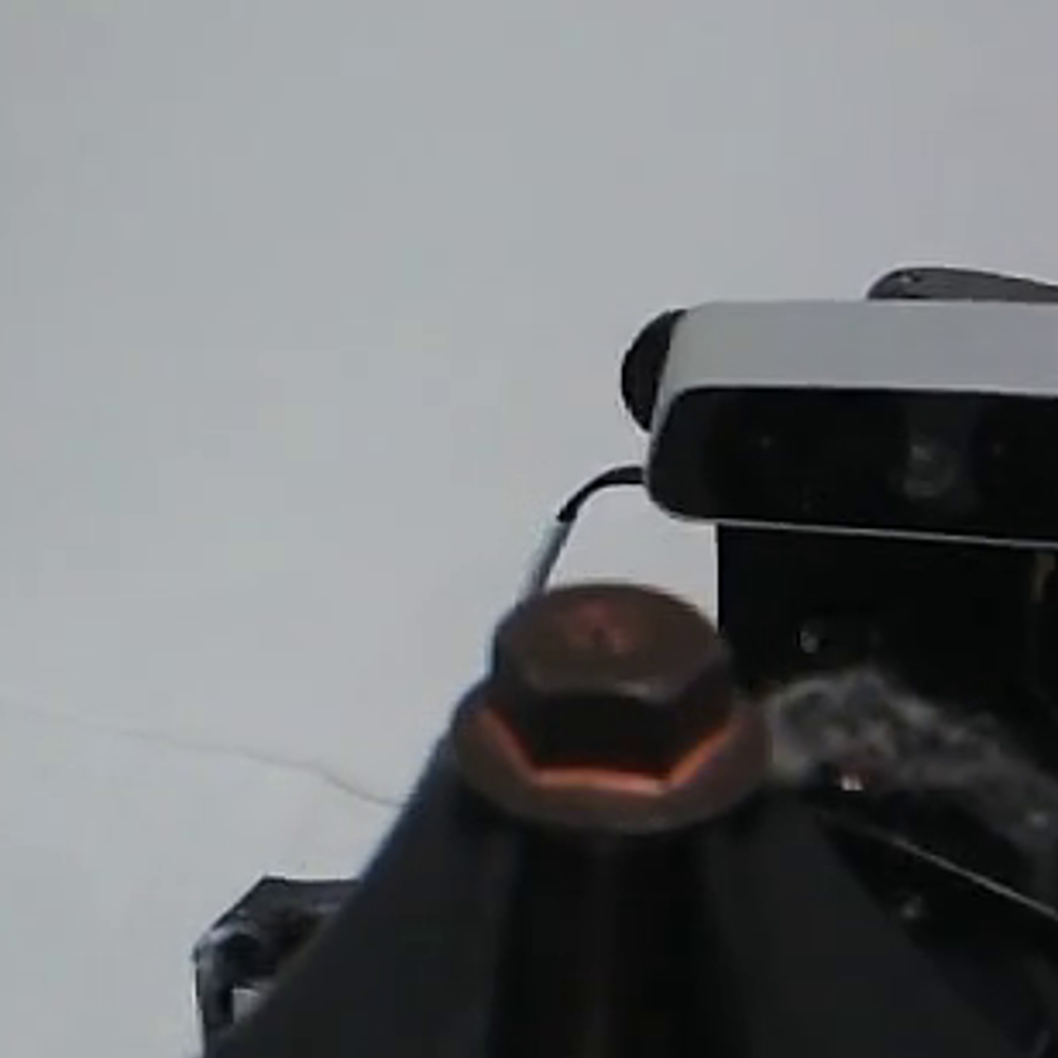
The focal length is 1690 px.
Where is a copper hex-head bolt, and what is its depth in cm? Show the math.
Pixel: (609, 719)
Edge pixels: (462, 709), (753, 709)
Apparent size = 753 − 462 = 291 px
Actual size ≈ 1.8 cm
Distance = focal length × actual size ÷ apparent size = 1690 × 1.8 ÷ 291 = 10.5 cm
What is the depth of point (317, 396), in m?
0.65
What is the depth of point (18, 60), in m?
0.62
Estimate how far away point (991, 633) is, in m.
0.24
